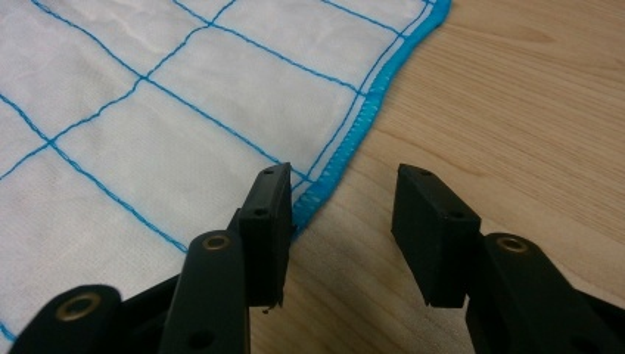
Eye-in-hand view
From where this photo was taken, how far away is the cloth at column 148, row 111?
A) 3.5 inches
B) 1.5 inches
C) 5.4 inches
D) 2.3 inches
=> C
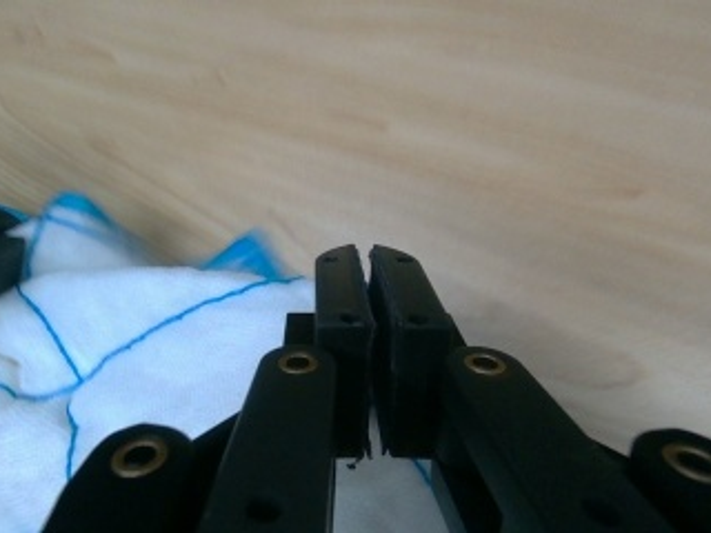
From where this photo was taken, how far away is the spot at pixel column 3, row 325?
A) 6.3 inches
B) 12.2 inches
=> A
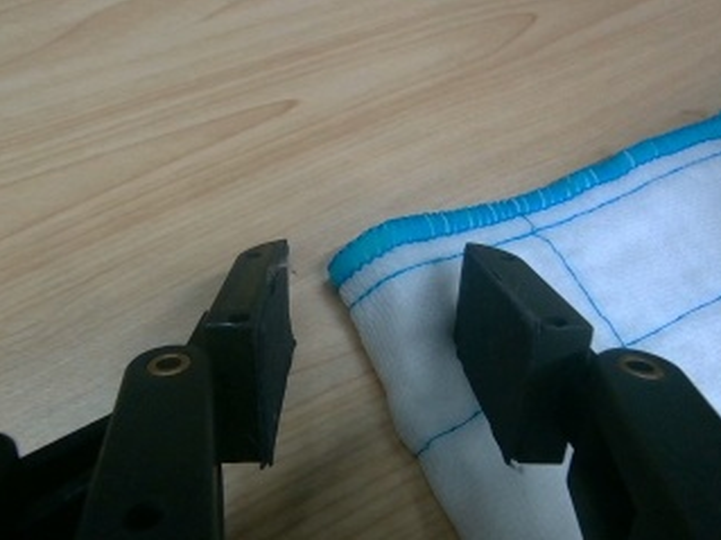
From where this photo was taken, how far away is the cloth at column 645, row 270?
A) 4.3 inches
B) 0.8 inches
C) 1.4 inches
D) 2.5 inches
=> A
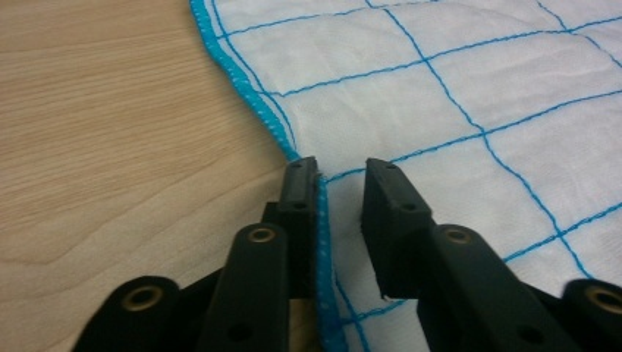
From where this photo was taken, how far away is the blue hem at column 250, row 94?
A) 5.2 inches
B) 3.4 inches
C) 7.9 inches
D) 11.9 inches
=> A
